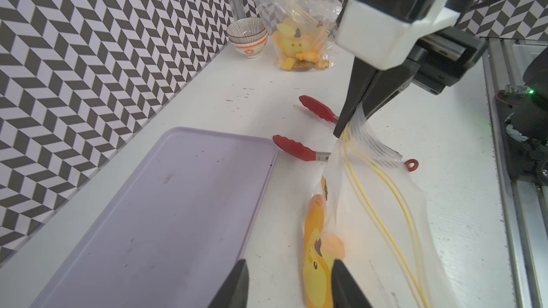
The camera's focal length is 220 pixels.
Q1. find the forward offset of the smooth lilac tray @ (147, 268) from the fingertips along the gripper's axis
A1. 0.139 m

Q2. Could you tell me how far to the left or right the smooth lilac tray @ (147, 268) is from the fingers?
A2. Left: 0.184 m

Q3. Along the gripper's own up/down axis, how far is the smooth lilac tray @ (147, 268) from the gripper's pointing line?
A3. Down: 0.216 m

